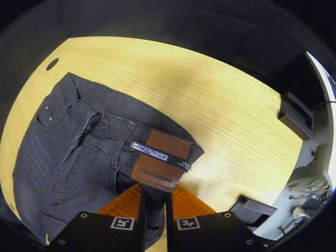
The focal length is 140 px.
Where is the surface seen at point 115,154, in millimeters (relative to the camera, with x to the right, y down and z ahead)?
(-58, 36, 136)

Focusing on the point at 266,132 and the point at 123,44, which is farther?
the point at 123,44

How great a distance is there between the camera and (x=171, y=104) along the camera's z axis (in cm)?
17.3

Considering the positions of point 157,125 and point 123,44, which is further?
point 123,44

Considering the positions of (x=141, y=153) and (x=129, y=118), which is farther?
(x=129, y=118)

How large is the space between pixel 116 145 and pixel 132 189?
0.059 meters

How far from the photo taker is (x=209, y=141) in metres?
0.156

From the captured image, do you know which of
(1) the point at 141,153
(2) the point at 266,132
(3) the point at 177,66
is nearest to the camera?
(1) the point at 141,153

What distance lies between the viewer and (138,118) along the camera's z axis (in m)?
0.161

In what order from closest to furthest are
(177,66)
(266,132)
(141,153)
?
(141,153) → (266,132) → (177,66)

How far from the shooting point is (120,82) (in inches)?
7.45

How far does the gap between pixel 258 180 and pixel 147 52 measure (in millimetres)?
297

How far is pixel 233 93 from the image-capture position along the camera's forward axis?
0.575ft

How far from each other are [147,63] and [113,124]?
132mm

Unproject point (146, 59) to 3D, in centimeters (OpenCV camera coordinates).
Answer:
(-3.4, -13.4, 20.4)

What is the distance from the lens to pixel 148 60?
0.666 feet

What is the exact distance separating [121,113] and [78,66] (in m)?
0.195

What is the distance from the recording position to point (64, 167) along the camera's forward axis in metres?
0.133

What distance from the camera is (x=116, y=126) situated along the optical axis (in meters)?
0.149

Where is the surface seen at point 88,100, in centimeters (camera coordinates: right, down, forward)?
(-12.0, -4.5, 17.3)

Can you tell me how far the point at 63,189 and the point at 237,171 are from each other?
238mm

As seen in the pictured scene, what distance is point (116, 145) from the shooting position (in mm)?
140

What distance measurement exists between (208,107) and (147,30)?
255 millimetres
